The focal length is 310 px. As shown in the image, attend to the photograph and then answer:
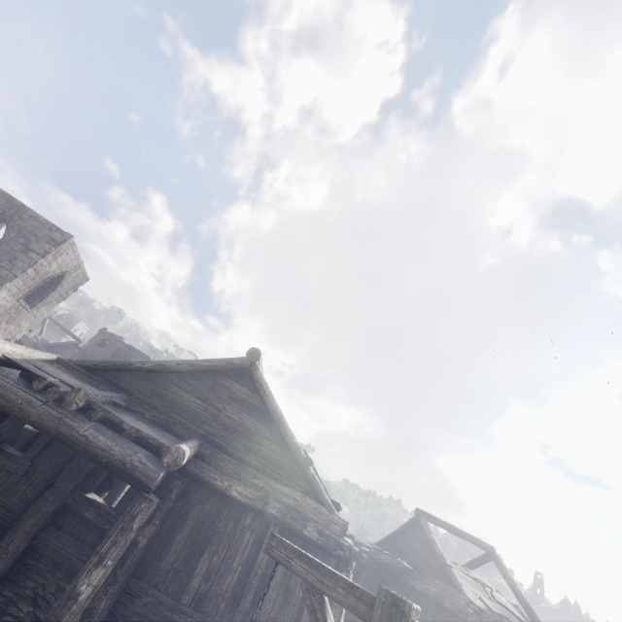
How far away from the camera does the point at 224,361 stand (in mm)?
9078

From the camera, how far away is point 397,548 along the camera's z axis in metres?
18.6

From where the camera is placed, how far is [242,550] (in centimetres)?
735

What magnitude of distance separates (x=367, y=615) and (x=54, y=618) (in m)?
5.13

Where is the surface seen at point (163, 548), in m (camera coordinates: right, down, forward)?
(-3.33, 5.37, 7.03)

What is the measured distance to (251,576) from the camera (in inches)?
279

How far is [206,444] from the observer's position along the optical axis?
8.29 meters

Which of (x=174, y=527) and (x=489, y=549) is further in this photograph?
(x=489, y=549)

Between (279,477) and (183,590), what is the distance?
2977mm

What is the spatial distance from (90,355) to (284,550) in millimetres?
36011

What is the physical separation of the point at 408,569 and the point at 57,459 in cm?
1802

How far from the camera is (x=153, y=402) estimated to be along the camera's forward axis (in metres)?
8.50

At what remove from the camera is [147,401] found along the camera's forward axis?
8484mm

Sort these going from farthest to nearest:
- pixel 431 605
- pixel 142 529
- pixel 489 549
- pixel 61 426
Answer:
1. pixel 489 549
2. pixel 431 605
3. pixel 142 529
4. pixel 61 426

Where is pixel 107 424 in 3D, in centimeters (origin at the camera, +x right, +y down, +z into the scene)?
(-513, 285, 784)

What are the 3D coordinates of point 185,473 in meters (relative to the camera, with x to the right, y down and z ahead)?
(-3.18, 4.11, 7.85)

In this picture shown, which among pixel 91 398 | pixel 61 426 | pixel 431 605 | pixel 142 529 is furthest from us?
pixel 431 605

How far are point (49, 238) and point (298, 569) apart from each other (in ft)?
76.8

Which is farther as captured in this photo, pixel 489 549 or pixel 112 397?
pixel 489 549

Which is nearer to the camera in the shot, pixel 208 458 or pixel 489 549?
pixel 208 458

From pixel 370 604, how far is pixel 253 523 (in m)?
6.06

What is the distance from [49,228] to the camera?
62.6 feet

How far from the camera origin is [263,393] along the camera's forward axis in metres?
8.98
